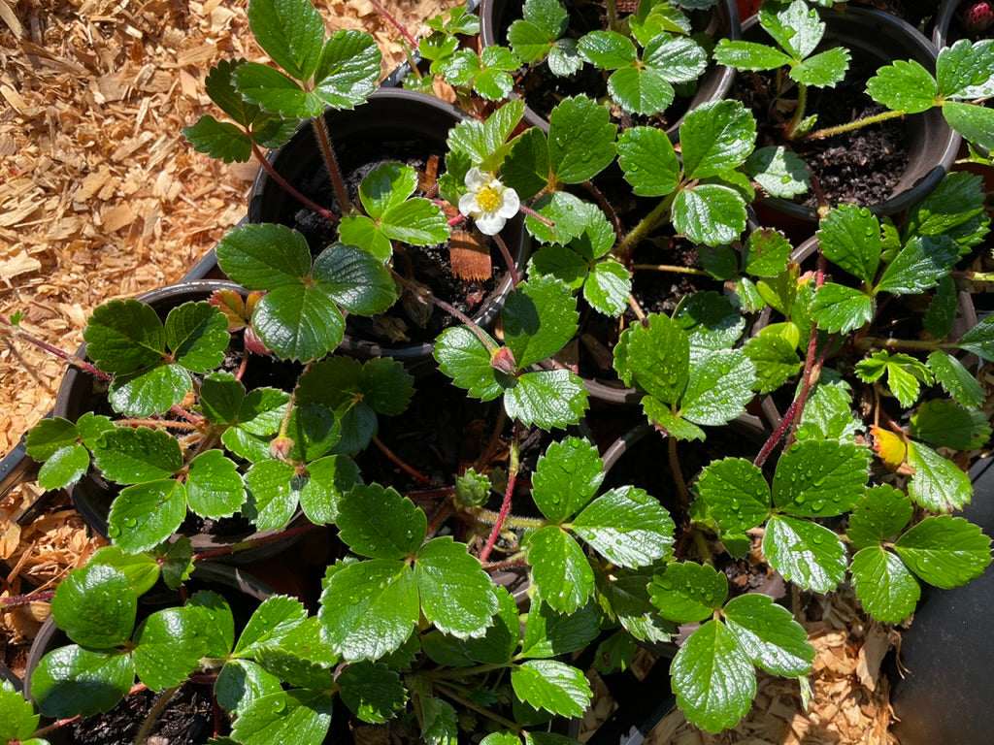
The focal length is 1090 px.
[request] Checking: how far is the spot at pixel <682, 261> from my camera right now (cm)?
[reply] 60.7 centimetres
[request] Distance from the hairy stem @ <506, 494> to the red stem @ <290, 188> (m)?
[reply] 0.182 metres
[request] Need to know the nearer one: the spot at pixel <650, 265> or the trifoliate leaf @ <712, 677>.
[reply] the trifoliate leaf @ <712, 677>
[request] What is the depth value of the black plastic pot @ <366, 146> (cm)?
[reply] 59.3 centimetres
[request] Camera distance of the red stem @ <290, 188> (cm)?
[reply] 52.9 centimetres
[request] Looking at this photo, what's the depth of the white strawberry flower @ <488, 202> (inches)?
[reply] 20.2 inches
